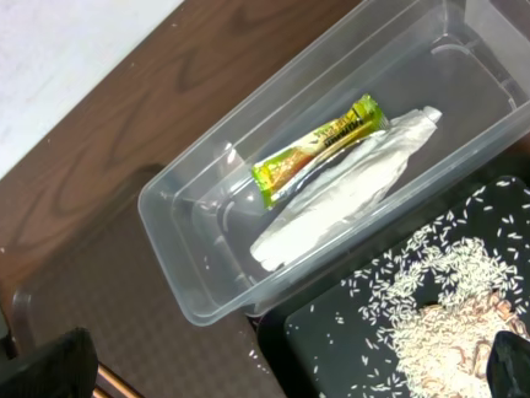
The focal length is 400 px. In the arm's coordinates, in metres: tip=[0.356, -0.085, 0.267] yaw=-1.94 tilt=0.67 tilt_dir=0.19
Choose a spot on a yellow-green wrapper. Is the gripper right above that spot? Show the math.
Yellow-green wrapper: at (362, 120)
Spot straight below the gripper: (409, 296)
Offset right in the picture ≈ -0.034 m
Offset up in the picture ≈ 0.153 m
Picture right, in the arm's axes = (cos(yaw), sin(yaw)) = (cos(-1.94), sin(-1.94)) = (-0.361, -0.933)
Picture up, in the arm's axes = (-sin(yaw), cos(yaw)) = (0.933, -0.361)
Move = offset right × picture right + offset up × picture up = -0.034 × (-0.361, -0.933) + 0.153 × (0.933, -0.361) = (0.155, -0.024) m
Goal = tip + move = (0.356, -0.085) + (0.155, -0.024) = (0.511, -0.109) m
Distance to move = √(0.155² + (-0.024)²) = 0.157 m
Lined up (within 0.02 m)? 0.157 ≥ 0.02, so no
